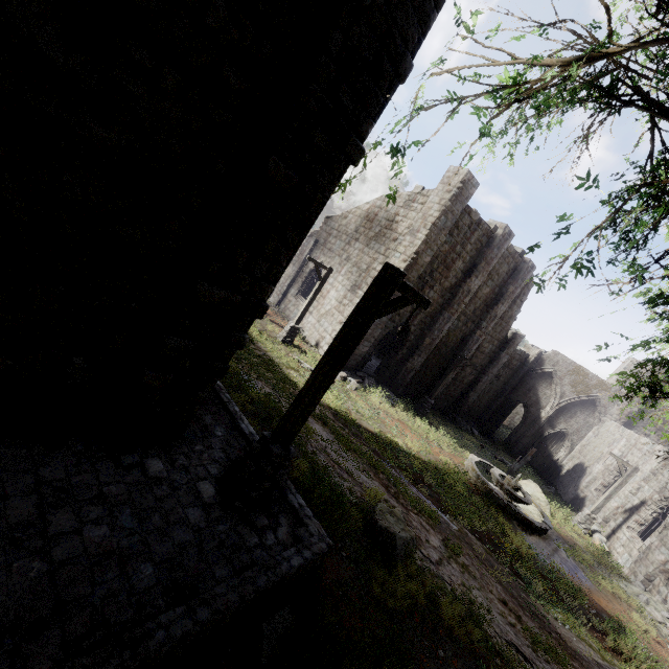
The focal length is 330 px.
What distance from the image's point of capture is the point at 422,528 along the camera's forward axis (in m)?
9.64

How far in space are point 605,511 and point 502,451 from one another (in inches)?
344

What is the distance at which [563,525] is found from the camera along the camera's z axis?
17781 mm

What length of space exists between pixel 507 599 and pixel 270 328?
14680 mm

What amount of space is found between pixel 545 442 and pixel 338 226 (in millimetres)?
26551

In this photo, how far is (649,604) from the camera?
1366 centimetres

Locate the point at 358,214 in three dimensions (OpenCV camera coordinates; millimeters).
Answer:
(1574, -8012, 22391)

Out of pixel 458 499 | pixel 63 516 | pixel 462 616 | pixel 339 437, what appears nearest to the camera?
pixel 63 516

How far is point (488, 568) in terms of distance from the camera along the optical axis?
9672 mm

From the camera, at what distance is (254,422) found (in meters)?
9.61

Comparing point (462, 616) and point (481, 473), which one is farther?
point (481, 473)

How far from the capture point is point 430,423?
2109cm

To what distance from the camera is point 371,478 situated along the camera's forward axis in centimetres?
1048

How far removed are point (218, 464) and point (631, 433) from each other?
1191 inches

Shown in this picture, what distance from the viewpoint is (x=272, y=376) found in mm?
13258

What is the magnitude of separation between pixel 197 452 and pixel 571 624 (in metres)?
11.6

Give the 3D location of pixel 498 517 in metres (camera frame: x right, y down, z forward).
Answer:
(6.48, 7.27, 13.26)

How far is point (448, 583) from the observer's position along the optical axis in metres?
8.10

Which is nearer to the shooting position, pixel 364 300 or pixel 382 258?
pixel 364 300

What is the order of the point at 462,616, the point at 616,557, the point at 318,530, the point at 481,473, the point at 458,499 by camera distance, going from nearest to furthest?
1. the point at 318,530
2. the point at 462,616
3. the point at 458,499
4. the point at 481,473
5. the point at 616,557

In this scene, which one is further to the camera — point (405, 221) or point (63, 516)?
point (405, 221)

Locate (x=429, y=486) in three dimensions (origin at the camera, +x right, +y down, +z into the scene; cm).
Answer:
(350, 563, 1239)

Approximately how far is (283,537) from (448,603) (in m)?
4.38
